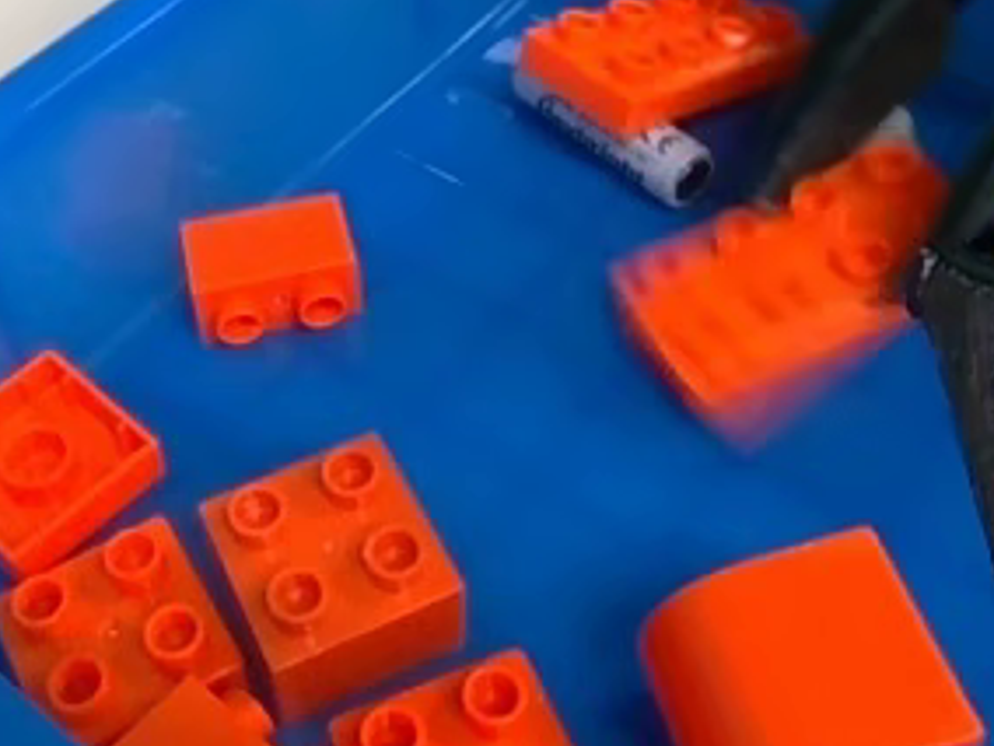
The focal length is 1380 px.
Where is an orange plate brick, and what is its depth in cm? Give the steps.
Location: (344, 583)
Edges: (294, 464), (383, 677)
Size in the image = √((383 - 294)² + (677 - 464)²) = 231 px
Real size ≈ 3.4 cm
Distance = focal length × real size / size in the image = 1380 × 3.4 / 231 = 20.3 cm
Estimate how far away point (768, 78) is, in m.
0.285
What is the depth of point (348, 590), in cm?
19.7
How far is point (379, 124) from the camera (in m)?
0.293
